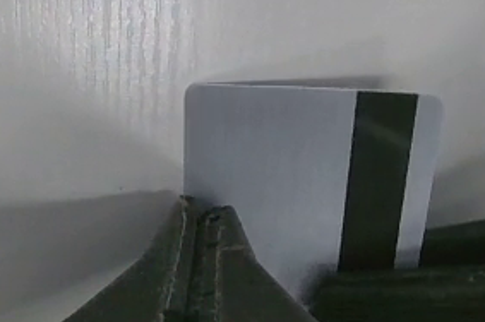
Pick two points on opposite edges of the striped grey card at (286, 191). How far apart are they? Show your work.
Physical size ≈ 5.5 cm
Edge pixels: (185, 185), (428, 200)
Size in the image = √((428 - 185)² + (200 - 185)²) = 243 px
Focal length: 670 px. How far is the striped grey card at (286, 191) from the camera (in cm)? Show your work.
Distance = focal length · physical size / size in the image = 670 · 5.5 / 243 = 15.2 cm
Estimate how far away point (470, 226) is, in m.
0.15
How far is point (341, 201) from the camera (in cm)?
15.2
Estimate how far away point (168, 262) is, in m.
0.10
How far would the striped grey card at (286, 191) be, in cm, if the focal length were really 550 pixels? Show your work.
Distance = focal length · physical size / size in the image = 550 · 5.5 / 243 = 12.4 cm
